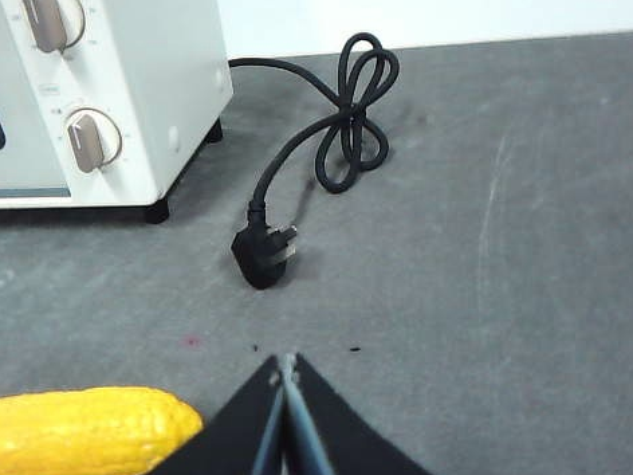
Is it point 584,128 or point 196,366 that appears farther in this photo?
point 584,128

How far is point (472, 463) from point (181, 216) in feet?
0.92

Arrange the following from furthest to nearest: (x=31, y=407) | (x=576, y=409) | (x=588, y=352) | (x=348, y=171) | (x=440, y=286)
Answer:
(x=348, y=171) > (x=440, y=286) > (x=588, y=352) > (x=576, y=409) > (x=31, y=407)

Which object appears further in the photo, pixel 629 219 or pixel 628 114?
pixel 628 114

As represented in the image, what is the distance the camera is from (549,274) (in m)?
0.34

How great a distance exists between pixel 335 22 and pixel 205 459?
71.4cm

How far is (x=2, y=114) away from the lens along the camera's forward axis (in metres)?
0.39

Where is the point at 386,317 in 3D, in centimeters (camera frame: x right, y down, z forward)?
(3.8, 4.3, 32.8)

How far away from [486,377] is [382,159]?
0.24m

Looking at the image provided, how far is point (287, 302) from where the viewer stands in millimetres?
348

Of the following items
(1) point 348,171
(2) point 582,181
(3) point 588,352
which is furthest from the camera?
(1) point 348,171

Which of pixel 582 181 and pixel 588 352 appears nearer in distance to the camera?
pixel 588 352

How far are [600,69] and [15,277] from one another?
552 mm

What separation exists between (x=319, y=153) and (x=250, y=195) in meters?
0.06

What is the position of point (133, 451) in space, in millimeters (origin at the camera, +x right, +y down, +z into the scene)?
(-73, 86, 238)

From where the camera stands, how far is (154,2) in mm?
399

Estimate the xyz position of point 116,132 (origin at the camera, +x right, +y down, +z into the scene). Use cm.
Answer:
(-12.6, -6.6, 37.7)

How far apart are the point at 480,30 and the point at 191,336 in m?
0.55

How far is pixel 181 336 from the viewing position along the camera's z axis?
1.084ft

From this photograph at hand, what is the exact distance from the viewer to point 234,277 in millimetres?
374

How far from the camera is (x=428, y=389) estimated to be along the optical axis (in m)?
0.28

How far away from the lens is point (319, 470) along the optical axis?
0.09m

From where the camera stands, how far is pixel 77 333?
34.1cm
